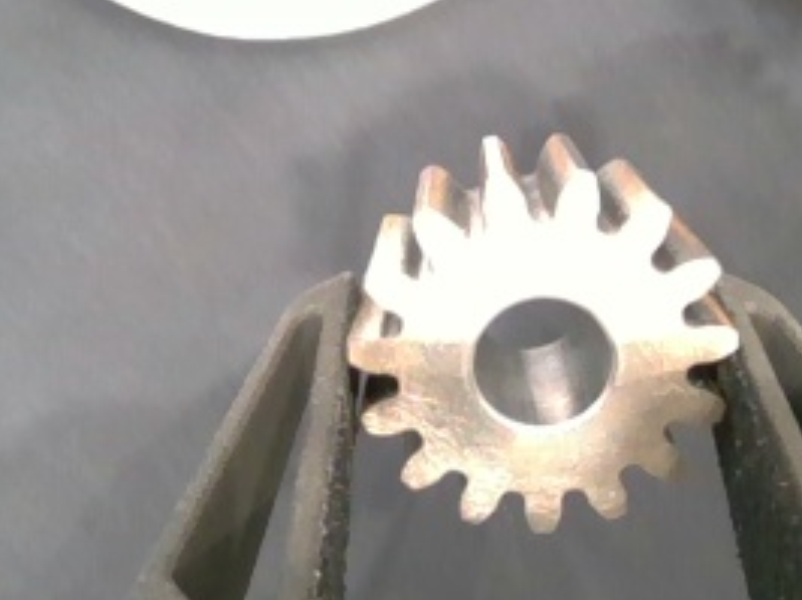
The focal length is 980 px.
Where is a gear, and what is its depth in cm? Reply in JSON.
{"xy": [553, 354], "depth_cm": 11.6}
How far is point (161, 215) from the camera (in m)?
0.199
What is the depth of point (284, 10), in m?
0.183
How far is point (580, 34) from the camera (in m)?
0.186
